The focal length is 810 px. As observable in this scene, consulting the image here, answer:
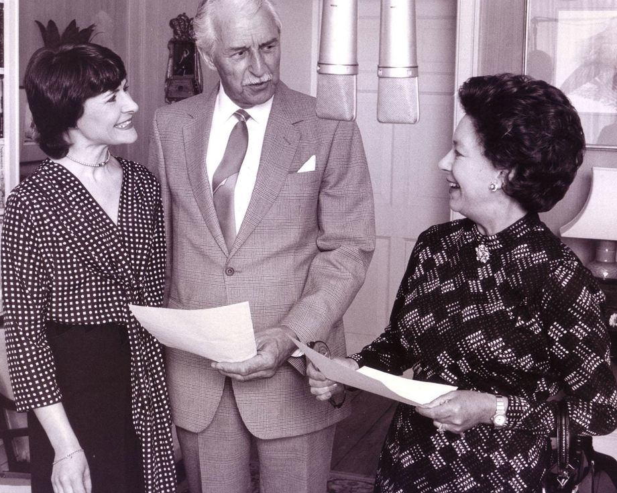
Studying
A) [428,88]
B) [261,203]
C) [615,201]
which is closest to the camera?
[261,203]

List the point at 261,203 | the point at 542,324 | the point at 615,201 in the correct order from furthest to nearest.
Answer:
the point at 615,201
the point at 261,203
the point at 542,324

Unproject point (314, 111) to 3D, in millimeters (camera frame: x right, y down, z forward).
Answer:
(15, -349, 2095)

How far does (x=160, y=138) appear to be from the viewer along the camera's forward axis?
211cm

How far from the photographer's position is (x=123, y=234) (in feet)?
6.26

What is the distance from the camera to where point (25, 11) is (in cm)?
402

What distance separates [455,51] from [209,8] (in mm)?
2470

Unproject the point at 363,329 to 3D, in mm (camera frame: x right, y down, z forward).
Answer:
(337, 509, 5011)

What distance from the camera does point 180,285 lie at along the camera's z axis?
2.06 meters

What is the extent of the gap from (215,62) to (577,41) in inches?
91.5

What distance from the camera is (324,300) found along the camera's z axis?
1965mm

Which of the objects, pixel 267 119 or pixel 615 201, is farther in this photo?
pixel 615 201

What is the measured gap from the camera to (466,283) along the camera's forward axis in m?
1.69

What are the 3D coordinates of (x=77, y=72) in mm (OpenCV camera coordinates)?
(-549, -415, 1921)

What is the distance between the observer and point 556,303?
156 cm

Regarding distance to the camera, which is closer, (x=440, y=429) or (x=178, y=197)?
(x=440, y=429)

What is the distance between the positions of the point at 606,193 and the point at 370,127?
170 centimetres

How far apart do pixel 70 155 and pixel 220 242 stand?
0.42 m

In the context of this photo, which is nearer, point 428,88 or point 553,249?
point 553,249

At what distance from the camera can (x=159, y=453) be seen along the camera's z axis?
202cm

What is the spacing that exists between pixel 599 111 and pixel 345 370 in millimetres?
2763

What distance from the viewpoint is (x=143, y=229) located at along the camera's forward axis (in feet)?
6.40

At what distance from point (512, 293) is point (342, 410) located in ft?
2.20
